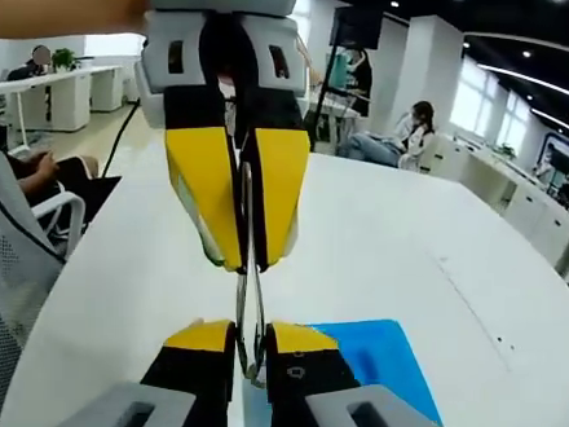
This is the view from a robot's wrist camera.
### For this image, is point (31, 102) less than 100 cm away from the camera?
no

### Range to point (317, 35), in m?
3.690

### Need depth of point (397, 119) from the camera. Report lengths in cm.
397.5

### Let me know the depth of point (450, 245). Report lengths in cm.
51.7

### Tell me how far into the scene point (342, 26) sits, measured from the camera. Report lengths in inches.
63.8

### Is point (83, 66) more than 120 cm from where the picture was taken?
yes

